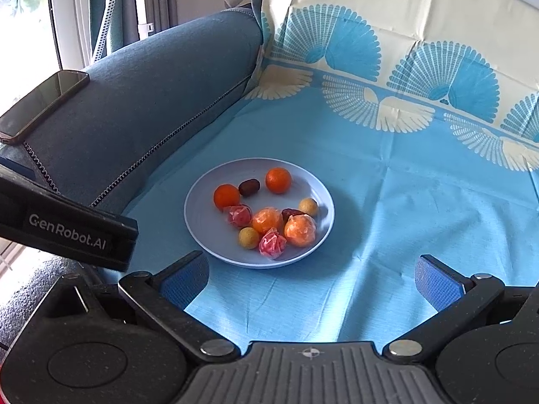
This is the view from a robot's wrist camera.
Fingers open to 0.4 m. Is the pale blue plate near (x=209, y=228) narrow enough for them? Answer yes or no.
Answer:
Yes
In camera terms, the target is the pale blue plate near (x=209, y=228): what left/right, up/down and forward/back move should the small yellow fruit near (x=250, y=238) make to get there? (Unit: m) No need to be exact. Count right and up and forward as positive.
Answer:
(-0.06, +0.01, +0.02)
If the pale blue plate near (x=209, y=228) stays put, which way does the blue cloth near (x=415, y=193) go to reach it, right or left?
Answer:
left
